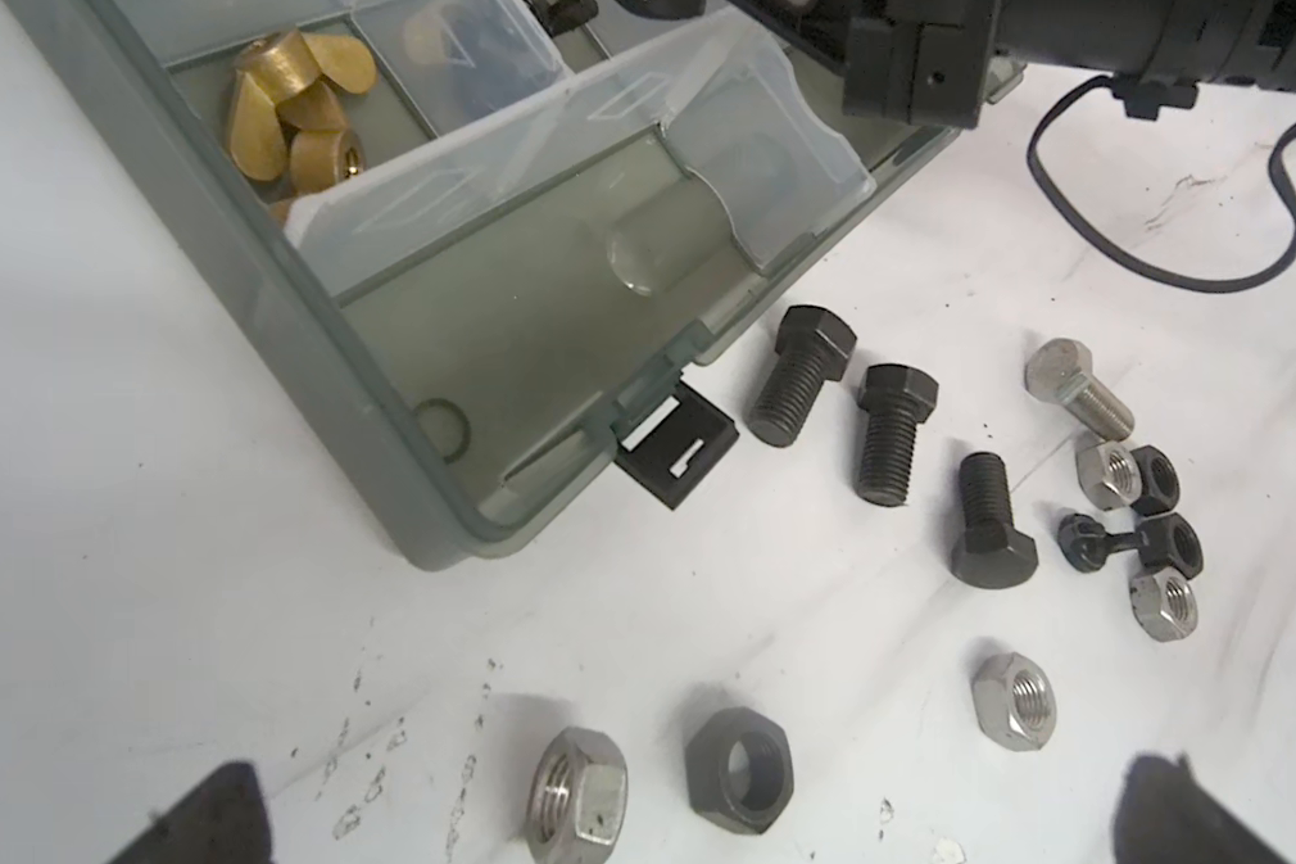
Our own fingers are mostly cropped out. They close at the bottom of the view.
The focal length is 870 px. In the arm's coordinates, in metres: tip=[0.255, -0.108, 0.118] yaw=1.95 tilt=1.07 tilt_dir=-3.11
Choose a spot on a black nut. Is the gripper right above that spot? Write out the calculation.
Black nut: pixel (739, 767)
Going straight down, the gripper lands at: (399, 824)
Offset right in the image ~ 0.078 m
Offset up in the image ~ 0.011 m
Image right, in the arm's axes = (cos(yaw), sin(yaw)) = (cos(1.95), sin(1.95)) = (-0.370, 0.929)
Image up, in the arm's axes = (-sin(yaw), cos(yaw)) = (-0.929, -0.370)
Move = offset right * image right + offset up * image up = 0.078 * (-0.370, 0.929) + 0.011 * (-0.929, -0.370) = (-0.039, 0.068) m
Target = tip + move = (0.255, -0.108) + (-0.039, 0.068) = (0.216, -0.040) m
Length of the move = sqrt((-0.039)**2 + 0.068**2) = 0.078 m
Lined up (within 0.02 m)? 0.078 >= 0.02, so no
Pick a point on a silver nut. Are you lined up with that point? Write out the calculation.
Silver nut: pixel (576, 787)
Going straight down, the gripper lands at: (399, 824)
Offset right in the image ~ 0.028 m
Offset up in the image ~ 0.006 m
Image right, in the arm's axes = (cos(yaw), sin(yaw)) = (cos(1.95), sin(1.95)) = (-0.370, 0.929)
Image up, in the arm's axes = (-sin(yaw), cos(yaw)) = (-0.929, -0.370)
Move = offset right * image right + offset up * image up = 0.028 * (-0.370, 0.929) + 0.006 * (-0.929, -0.370) = (-0.016, 0.024) m
Target = tip + move = (0.255, -0.108) + (-0.016, 0.024) = (0.239, -0.084) m
Length of the move = sqrt((-0.016)**2 + 0.024**2) = 0.029 m
Lined up (within 0.02 m)? 0.029 >= 0.02, so no
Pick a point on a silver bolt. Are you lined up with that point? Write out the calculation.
Silver bolt: pixel (1064, 381)
Going straight down, the gripper lands at: (399, 824)
Offset right in the image ~ 0.233 m
Offset up in the image ~ 0.143 m
Image right, in the arm's axes = (cos(yaw), sin(yaw)) = (cos(1.95), sin(1.95)) = (-0.370, 0.929)
Image up, in the arm's axes = (-sin(yaw), cos(yaw)) = (-0.929, -0.370)
Move = offset right * image right + offset up * image up = 0.233 * (-0.370, 0.929) + 0.143 * (-0.929, -0.370) = (-0.219, 0.164) m
Target = tip + move = (0.255, -0.108) + (-0.219, 0.164) = (0.036, 0.056) m
Length of the move = sqrt((-0.219)**2 + 0.164**2) = 0.274 m
Lined up (within 0.02 m)? 0.274 >= 0.02, so no
